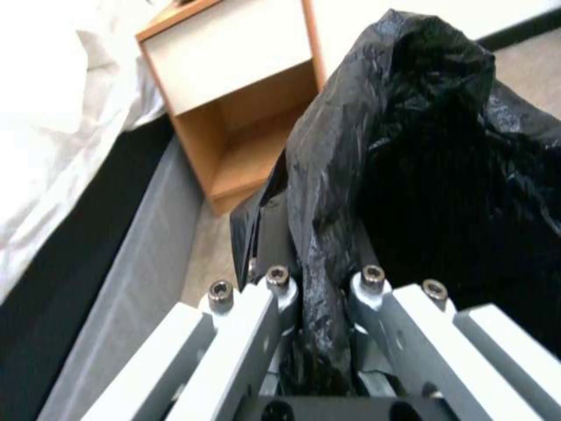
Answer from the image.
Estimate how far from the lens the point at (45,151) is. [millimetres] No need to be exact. Roughly 418 mm.
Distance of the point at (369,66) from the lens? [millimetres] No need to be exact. Roughly 124 mm.
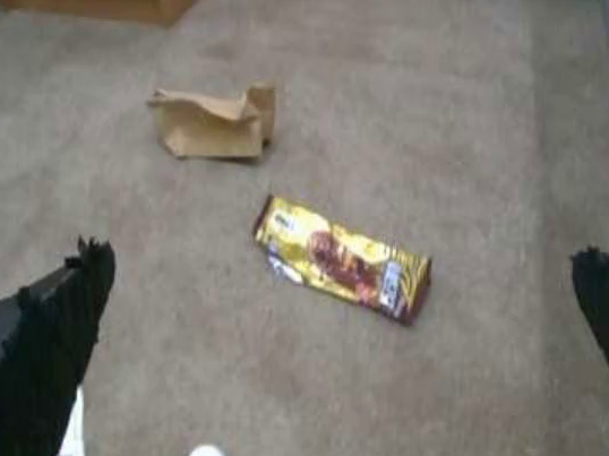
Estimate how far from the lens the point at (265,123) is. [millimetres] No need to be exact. Roughly 765 mm.
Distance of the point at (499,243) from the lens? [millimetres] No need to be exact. Roughly 648 mm.
